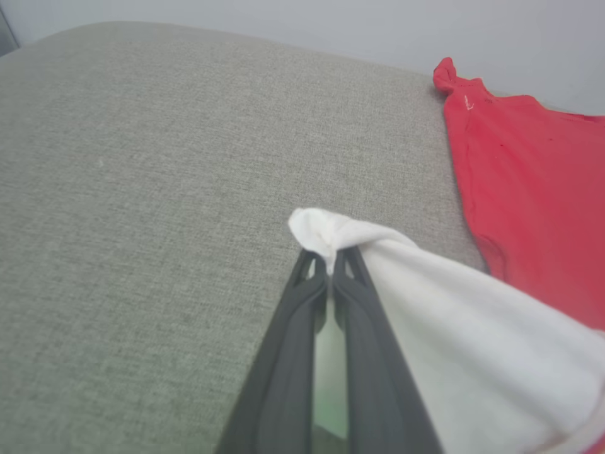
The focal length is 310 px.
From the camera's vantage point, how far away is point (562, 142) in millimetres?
237

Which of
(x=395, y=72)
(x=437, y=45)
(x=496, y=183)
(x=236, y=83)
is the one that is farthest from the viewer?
(x=437, y=45)

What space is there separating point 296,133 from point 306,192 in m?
0.058

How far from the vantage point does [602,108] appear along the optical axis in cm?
43.1

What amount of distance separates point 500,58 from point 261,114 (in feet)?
1.406

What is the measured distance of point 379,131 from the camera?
0.224 metres

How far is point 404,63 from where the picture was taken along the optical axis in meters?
0.469

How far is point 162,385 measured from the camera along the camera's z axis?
0.383 feet

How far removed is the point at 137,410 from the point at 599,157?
353 mm

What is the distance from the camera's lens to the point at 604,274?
0.150 metres

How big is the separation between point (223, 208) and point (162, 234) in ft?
0.101

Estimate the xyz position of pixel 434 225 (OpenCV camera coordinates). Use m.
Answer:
(0.075, -0.001, 0.166)

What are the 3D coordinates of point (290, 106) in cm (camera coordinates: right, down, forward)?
(-0.9, -9.3, 23.7)

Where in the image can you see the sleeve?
(474, 340)

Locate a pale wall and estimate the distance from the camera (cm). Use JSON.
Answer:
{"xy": [380, 24], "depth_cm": 44.1}

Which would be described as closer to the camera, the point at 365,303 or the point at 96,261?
the point at 365,303

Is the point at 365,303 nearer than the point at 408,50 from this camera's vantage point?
Yes

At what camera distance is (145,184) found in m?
0.174

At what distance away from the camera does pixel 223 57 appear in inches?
11.46
